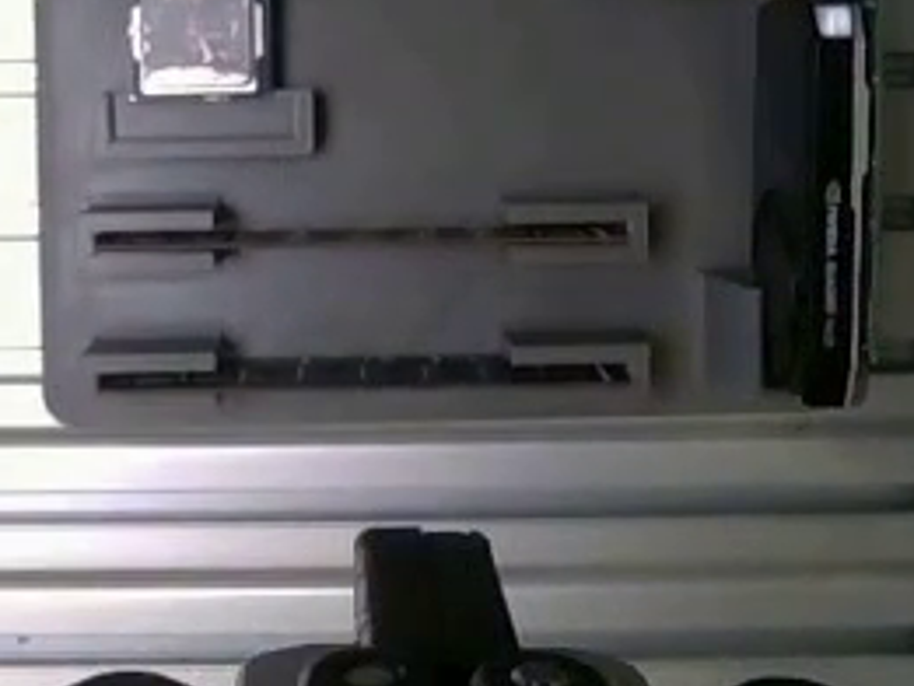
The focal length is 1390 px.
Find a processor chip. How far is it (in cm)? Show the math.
Location: (197, 12)
Edges: (131, 29), (264, 29)
Apparent size = 264 - 131 = 133 px
Actual size: about 3.4 cm
Distance from the camera = focal length * actual size / apparent size = 1390 * 3.4 / 133 = 35.5 cm
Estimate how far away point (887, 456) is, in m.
0.378
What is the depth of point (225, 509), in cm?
37.9
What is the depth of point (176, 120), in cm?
36.3
